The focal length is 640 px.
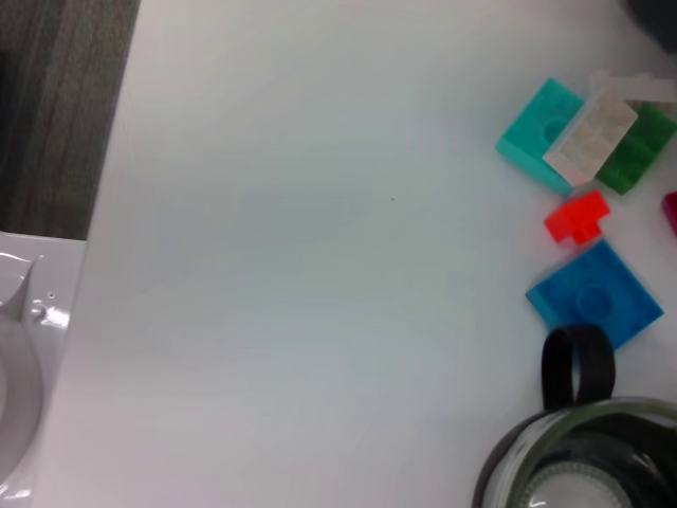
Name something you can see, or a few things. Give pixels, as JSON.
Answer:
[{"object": "glass teacup", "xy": [592, 460]}]

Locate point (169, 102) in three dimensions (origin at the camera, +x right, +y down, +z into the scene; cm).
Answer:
(-6.7, -5.9, 24.5)

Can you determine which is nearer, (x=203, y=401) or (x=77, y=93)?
(x=203, y=401)

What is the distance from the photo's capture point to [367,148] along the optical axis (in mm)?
242

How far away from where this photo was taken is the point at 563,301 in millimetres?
220

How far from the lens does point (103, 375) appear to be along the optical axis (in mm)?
217

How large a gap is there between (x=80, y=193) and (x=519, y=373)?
104.0cm

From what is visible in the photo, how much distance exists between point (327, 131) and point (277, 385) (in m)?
0.096

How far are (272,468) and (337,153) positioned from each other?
0.114 m

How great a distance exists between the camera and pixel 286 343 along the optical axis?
222 mm

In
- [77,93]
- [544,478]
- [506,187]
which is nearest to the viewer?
[544,478]

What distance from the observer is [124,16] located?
3.917ft

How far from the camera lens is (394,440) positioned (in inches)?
8.42

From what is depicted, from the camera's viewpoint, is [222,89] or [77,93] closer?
[222,89]

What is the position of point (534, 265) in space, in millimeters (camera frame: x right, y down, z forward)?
(68, 3, 232)

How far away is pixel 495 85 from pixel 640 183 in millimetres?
65

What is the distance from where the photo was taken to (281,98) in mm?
247

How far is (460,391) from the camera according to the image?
0.219m
